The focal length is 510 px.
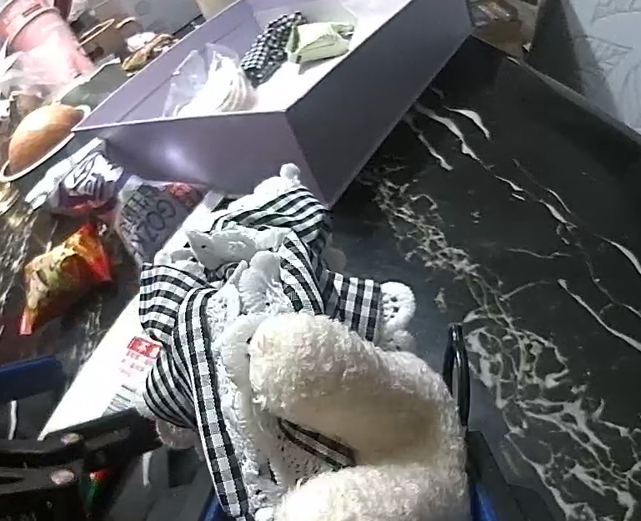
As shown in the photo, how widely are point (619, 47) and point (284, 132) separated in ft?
1.348

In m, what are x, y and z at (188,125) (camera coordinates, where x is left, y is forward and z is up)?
(0.071, 0.264, 0.073)

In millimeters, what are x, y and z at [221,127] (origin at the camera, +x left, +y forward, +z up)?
(50, 250, 67)

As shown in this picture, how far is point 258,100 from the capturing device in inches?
14.94

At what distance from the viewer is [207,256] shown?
0.118 metres

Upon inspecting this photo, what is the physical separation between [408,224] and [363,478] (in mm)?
160

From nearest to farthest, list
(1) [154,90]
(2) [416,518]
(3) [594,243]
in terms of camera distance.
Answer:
(2) [416,518]
(3) [594,243]
(1) [154,90]

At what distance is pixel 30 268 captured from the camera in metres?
0.274

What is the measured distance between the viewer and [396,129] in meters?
0.286

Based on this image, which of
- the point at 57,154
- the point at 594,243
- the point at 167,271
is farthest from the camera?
the point at 57,154

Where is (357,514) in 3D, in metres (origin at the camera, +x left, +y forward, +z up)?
(-0.006, 0.075, -0.041)

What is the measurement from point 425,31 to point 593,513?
282 millimetres

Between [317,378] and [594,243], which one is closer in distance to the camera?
[317,378]

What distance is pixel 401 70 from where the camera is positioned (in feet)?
0.933

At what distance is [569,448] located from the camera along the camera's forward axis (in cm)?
13.4

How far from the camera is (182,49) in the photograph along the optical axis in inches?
16.23

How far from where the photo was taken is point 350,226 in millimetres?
241

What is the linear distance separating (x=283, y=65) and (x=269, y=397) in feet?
1.244

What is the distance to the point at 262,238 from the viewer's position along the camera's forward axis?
123 mm

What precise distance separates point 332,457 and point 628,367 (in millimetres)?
113

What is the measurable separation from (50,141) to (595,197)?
0.372 m

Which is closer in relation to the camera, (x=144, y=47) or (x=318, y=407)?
(x=318, y=407)

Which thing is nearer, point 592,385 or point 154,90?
point 592,385
